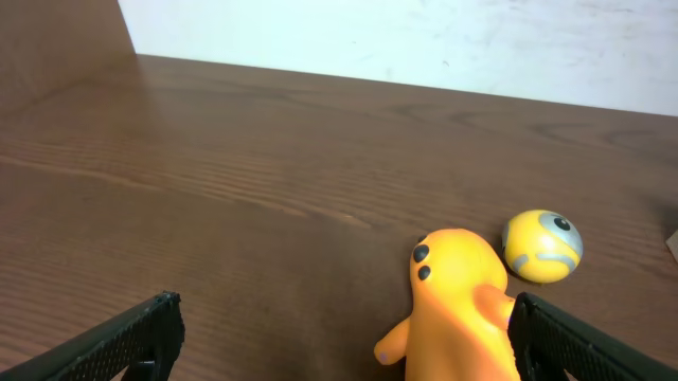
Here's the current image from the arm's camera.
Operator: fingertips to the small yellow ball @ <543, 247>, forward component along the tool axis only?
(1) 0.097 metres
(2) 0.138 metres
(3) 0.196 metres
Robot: (2) 0.138 metres
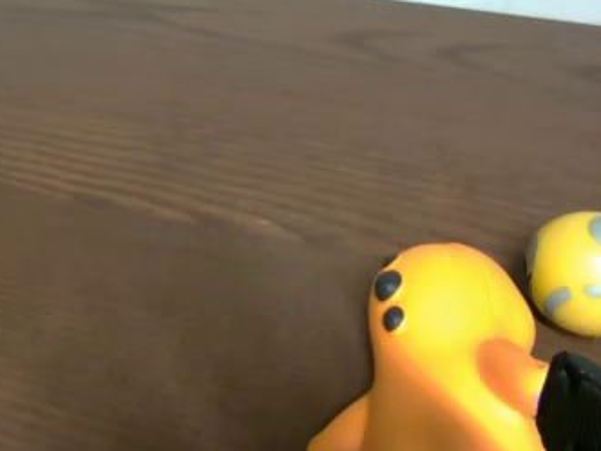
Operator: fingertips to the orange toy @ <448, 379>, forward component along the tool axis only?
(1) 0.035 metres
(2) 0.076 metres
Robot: (2) 0.076 metres
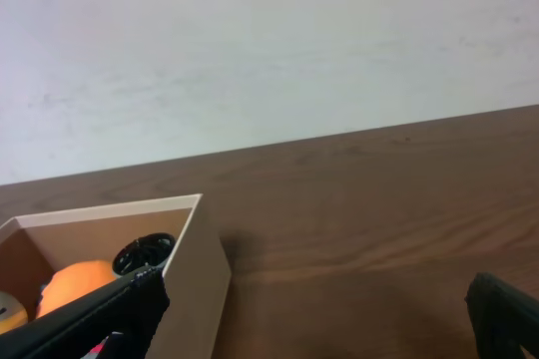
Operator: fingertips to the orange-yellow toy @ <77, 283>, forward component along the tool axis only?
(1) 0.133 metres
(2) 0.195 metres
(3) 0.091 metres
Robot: (1) 0.133 metres
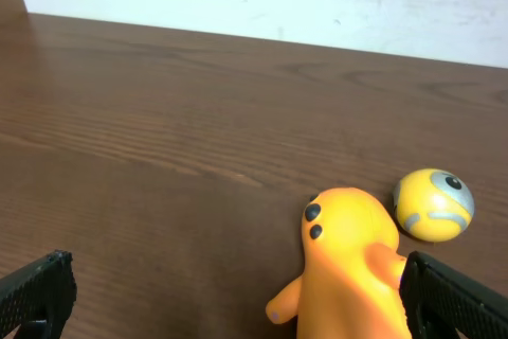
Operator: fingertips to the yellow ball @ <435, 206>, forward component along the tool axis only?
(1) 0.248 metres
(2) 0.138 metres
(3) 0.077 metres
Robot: (2) 0.138 metres
